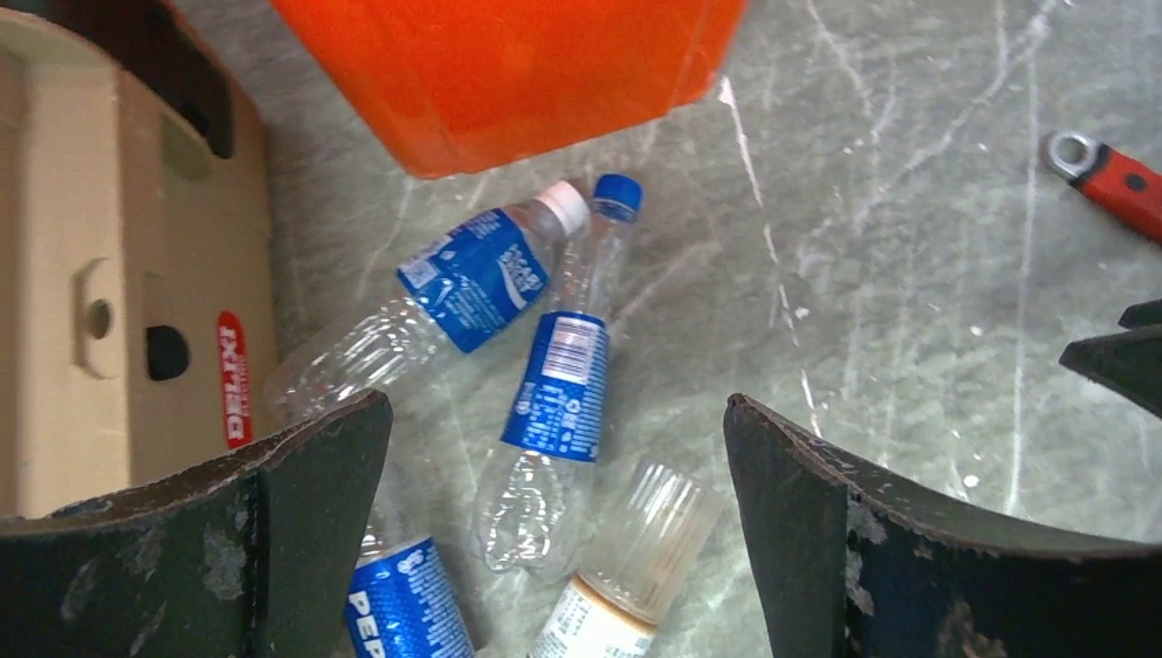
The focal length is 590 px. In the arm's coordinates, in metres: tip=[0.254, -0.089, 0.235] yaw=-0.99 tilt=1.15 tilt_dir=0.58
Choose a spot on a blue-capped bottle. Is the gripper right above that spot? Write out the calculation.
Blue-capped bottle: pixel (400, 613)
Where the gripper would land: (564, 447)
Gap right in the picture ≈ -0.081 m
Gap up in the picture ≈ -0.083 m
Picture right, in the arm's axes = (cos(yaw), sin(yaw)) = (cos(-0.99), sin(-0.99)) = (0.549, -0.836)
Picture up, in the arm's axes = (-sin(yaw), cos(yaw)) = (0.836, 0.549)
Move = gap right × picture right + gap up × picture up = -0.081 × (0.549, -0.836) + (-0.083) × (0.836, 0.549) = (-0.114, 0.022) m
Target = tip + move = (0.254, -0.089) + (-0.114, 0.022) = (0.140, -0.067) m
Length of the move = √((-0.114)² + 0.022²) = 0.116 m
Lined up (within 0.02 m)? 0.116 ≥ 0.02, so no
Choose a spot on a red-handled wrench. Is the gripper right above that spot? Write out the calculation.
Red-handled wrench: pixel (1120, 184)
Where the gripper would land: (564, 447)
Gap right in the picture ≈ 0.357 m
Gap up in the picture ≈ 0.175 m
Picture right, in the arm's axes = (cos(yaw), sin(yaw)) = (cos(-0.99), sin(-0.99)) = (0.549, -0.836)
Picture up, in the arm's axes = (-sin(yaw), cos(yaw)) = (0.836, 0.549)
Move = gap right × picture right + gap up × picture up = 0.357 × (0.549, -0.836) + 0.175 × (0.836, 0.549) = (0.342, -0.202) m
Target = tip + move = (0.254, -0.089) + (0.342, -0.202) = (0.596, -0.291) m
Length of the move = √(0.342² + (-0.202)²) = 0.397 m
Lined up (within 0.02 m)? 0.397 ≥ 0.02, so no
